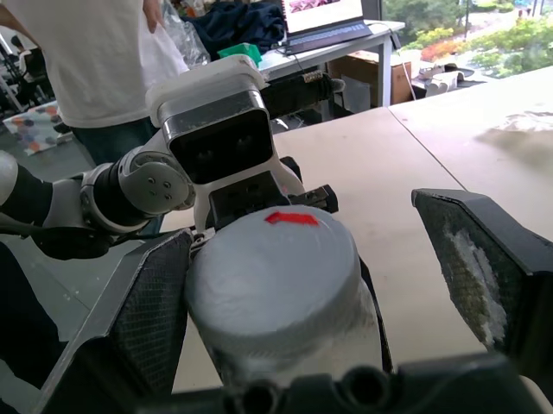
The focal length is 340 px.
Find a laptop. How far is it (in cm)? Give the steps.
Pixel: (317, 23)
Edge pixels: (287, 27), (363, 21)
Apparent size = sqrt((363 - 287)**2 + (27 - 21)**2) = 76 px
True size ~ 28.7 cm
Depth = focal length * true size / apparent size = 340 * 28.7 / 76 = 128.4 cm
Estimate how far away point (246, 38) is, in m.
1.346
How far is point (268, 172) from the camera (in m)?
0.166
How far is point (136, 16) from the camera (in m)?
0.932
